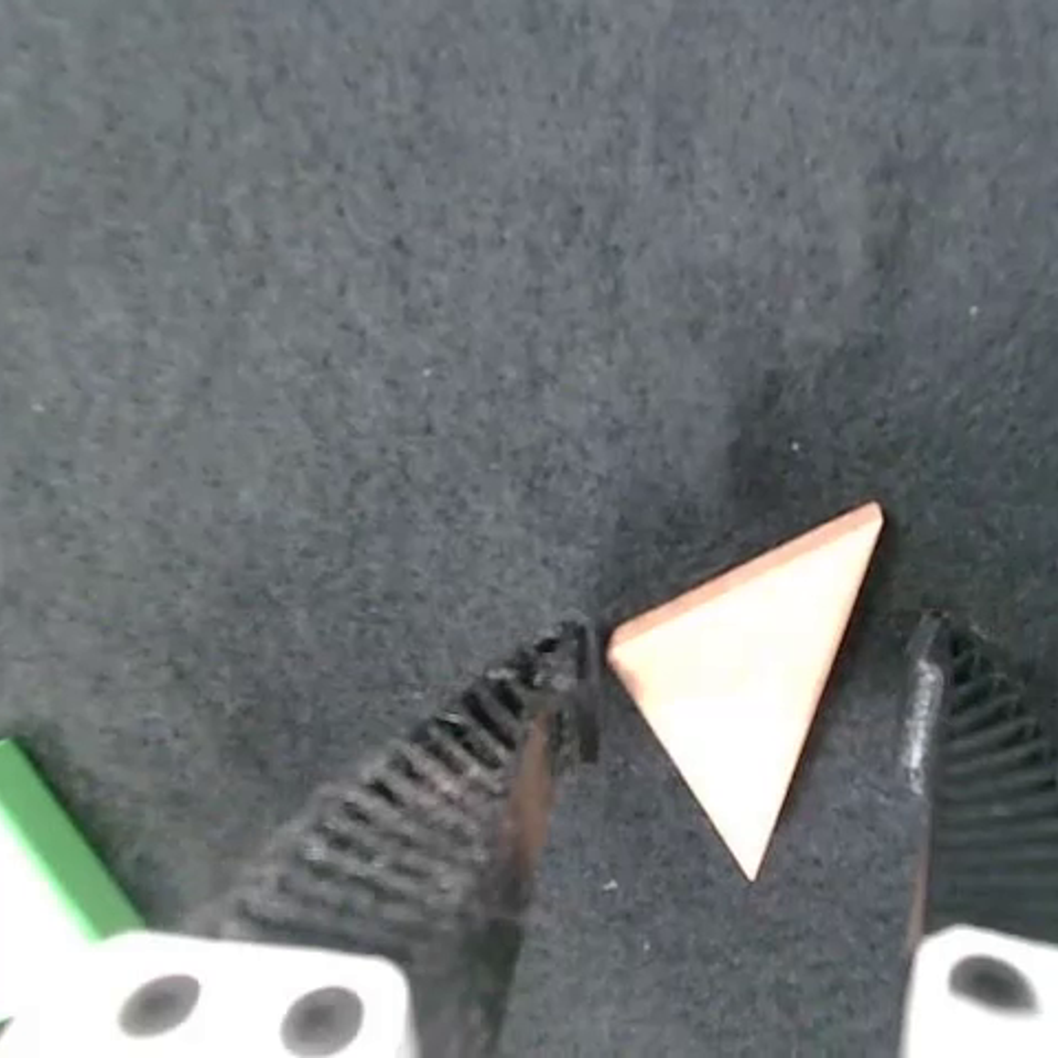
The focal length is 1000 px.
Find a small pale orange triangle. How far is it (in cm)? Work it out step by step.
Pixel: (746, 673)
Endpoints: (627, 624), (821, 694)
Span in pixels = √((821 - 627)² + (694 - 624)²) = 206 px
Physical span ≈ 2.5 cm
Distance = focal length · physical span / span in pixels = 1000 · 2.5 / 206 = 12.1 cm
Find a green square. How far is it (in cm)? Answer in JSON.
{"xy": [25, 884], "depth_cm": 13.9}
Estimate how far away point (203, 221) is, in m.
0.115
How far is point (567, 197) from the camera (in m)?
0.110
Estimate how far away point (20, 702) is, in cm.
14.1
